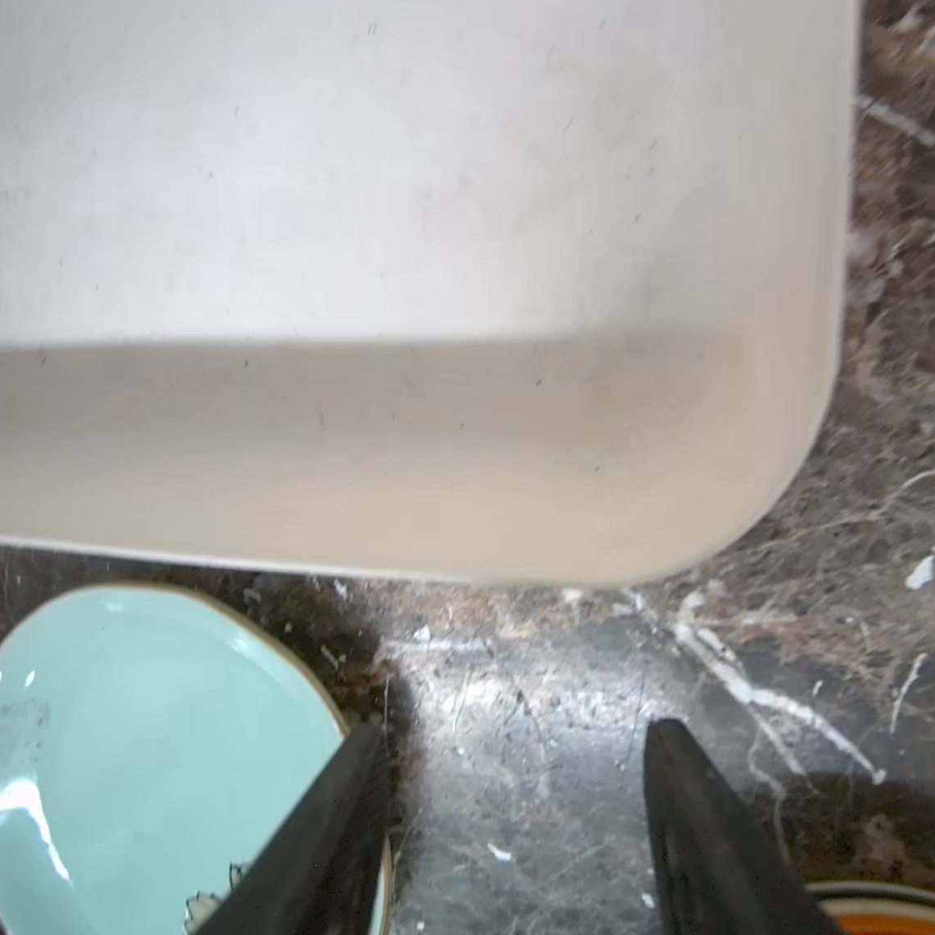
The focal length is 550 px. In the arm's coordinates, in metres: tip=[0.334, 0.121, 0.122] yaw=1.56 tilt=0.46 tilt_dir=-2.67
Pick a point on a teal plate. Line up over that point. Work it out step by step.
Teal plate: pixel (154, 727)
Spot straight below the gripper: (579, 568)
Offset right in the image ≈ -0.189 m
Offset up in the image ≈ -0.079 m
Image right, in the arm's axes = (cos(yaw), sin(yaw)) = (cos(1.56), sin(1.56)) = (0.011, 1.000)
Image up, in the arm's axes = (-sin(yaw), cos(yaw)) = (-1.000, 0.011)
Move = offset right · image right + offset up · image up = -0.189 · (0.011, 1.000) + (-0.079) · (-1.000, 0.011) = (0.077, -0.190) m
Goal = tip + move = (0.334, 0.121) + (0.077, -0.190) = (0.411, -0.069) m
Distance to move = √(0.077² + (-0.190)²) = 0.205 m
Already lined up (within 0.02 m)? 0.205 ≥ 0.02, so no
